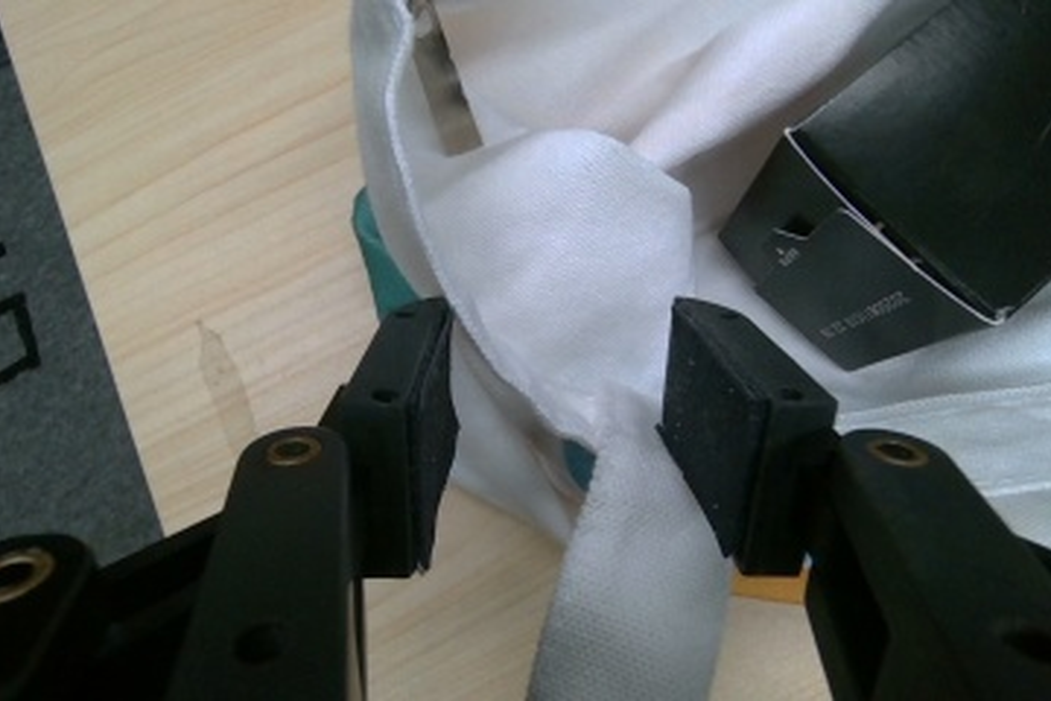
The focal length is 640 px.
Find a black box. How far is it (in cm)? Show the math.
Location: (947, 182)
Edge pixels: (879, 62), (1050, 276)
Span in pixels = sqrt((1050 - 879)**2 + (276 - 62)**2) = 274 px
Real span ~ 4.8 cm
Depth = focal length * real span / span in pixels = 640 * 4.8 / 274 = 11.2 cm
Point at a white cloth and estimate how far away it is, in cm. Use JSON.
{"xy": [637, 94], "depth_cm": 17.1}
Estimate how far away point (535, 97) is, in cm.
17.0
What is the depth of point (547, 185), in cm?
12.5
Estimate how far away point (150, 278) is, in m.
0.193
